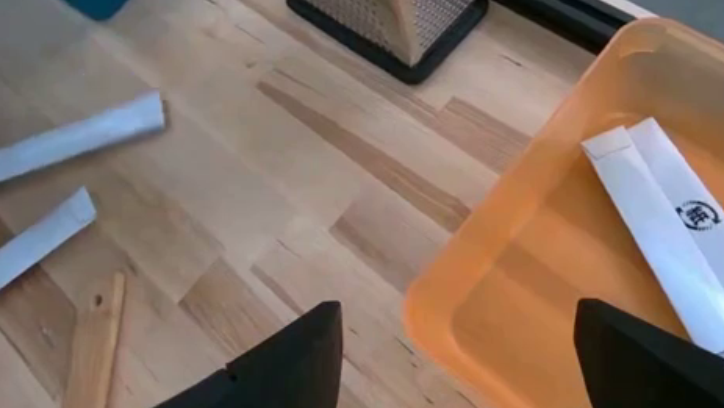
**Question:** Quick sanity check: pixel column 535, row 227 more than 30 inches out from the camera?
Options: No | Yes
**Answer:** No

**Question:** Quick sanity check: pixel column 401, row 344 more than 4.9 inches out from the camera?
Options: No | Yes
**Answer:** Yes

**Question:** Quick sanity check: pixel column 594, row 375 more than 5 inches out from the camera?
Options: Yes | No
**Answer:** No

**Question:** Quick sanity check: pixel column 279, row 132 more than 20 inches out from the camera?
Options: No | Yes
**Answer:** No

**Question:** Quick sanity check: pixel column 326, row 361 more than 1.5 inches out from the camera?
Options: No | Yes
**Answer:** Yes

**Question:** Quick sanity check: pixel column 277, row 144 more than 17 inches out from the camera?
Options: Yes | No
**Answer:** No

